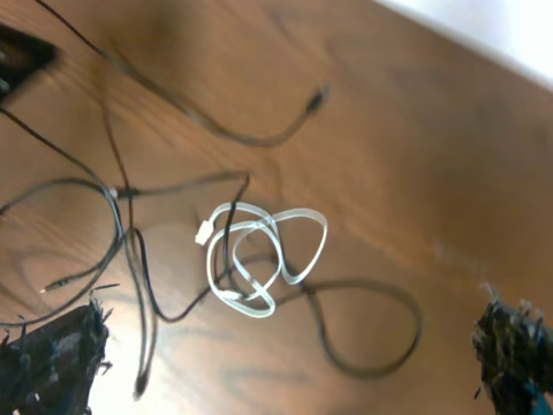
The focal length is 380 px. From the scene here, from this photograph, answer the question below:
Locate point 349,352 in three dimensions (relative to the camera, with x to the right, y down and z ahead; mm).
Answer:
(94, 186, 478)

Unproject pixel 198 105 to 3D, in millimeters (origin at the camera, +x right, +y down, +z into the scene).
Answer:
(-107, -141, 519)

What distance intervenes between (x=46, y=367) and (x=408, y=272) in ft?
1.584

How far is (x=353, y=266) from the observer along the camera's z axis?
49.6 centimetres

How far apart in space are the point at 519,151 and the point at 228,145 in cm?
42.0

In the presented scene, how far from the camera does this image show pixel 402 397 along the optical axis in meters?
0.473

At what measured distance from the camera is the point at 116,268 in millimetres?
479

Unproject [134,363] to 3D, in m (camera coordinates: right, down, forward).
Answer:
(-0.175, 0.193, 0.462)

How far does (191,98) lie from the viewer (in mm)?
520

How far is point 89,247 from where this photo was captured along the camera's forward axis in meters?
0.481

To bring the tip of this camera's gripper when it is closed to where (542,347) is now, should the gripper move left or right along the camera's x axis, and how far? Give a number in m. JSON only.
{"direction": "right", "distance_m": 0.051}

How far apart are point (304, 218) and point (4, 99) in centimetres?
34.2

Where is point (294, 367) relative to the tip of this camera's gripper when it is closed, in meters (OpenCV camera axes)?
(0.022, 0.167, 0.377)

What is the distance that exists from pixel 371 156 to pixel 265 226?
178 millimetres

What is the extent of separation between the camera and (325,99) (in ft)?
1.741

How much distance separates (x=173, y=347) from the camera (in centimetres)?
46.8

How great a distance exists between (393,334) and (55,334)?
1.555 ft

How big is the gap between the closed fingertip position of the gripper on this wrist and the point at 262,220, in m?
0.404

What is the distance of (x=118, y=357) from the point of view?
0.462 metres

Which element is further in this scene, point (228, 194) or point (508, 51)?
point (508, 51)

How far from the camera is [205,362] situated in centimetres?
46.7

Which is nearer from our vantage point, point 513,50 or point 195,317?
point 195,317

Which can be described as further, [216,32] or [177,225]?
[216,32]

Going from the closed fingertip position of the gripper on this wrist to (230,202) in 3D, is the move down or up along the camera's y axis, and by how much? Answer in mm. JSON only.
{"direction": "up", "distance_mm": 41}
